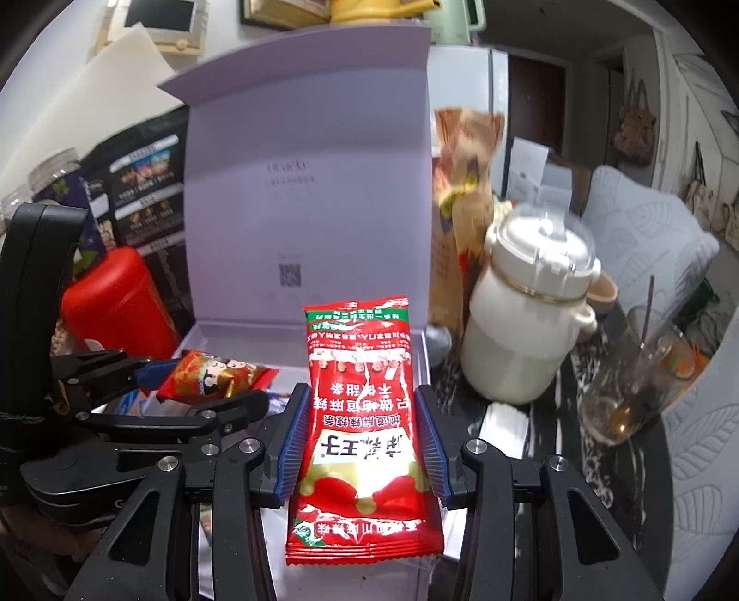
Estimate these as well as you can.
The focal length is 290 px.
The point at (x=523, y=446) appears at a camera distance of 0.185 metres.
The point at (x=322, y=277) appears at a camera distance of 0.224 metres.
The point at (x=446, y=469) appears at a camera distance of 0.069 metres.
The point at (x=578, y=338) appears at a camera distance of 0.266 metres.
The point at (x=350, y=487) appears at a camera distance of 0.089 metres.
